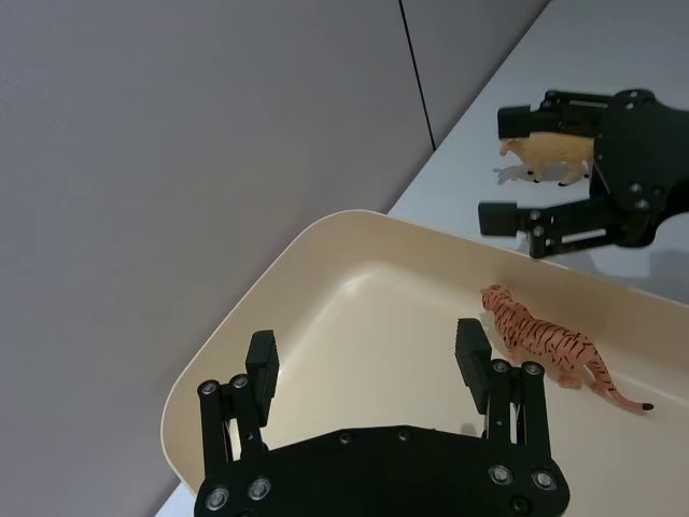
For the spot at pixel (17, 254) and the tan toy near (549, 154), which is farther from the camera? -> The tan toy near (549, 154)
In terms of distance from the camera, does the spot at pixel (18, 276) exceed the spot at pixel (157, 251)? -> No
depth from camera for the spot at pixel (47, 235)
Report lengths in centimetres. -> 21.9 cm
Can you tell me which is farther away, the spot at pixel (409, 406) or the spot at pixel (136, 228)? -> The spot at pixel (409, 406)
